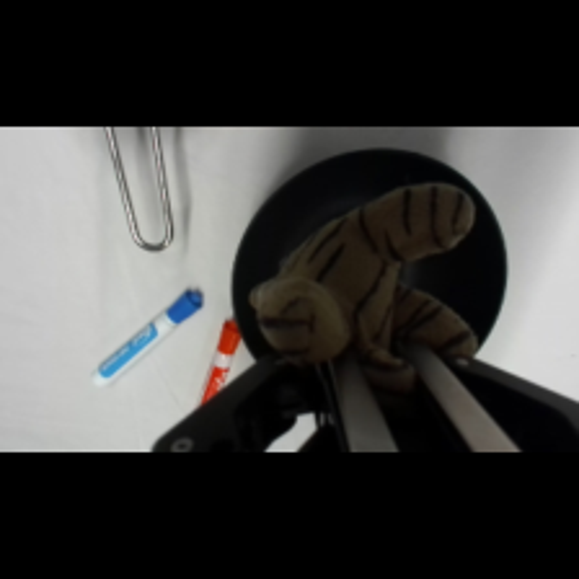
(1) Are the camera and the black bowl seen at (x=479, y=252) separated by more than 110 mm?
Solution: Yes
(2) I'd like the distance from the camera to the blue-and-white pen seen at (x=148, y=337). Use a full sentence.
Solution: Along the camera's viewing axis, the blue-and-white pen seen at (x=148, y=337) is 265 mm out.
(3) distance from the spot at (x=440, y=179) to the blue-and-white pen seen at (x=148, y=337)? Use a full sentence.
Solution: The Euclidean distance from the spot at (x=440, y=179) to the blue-and-white pen seen at (x=148, y=337) measures 249 mm.
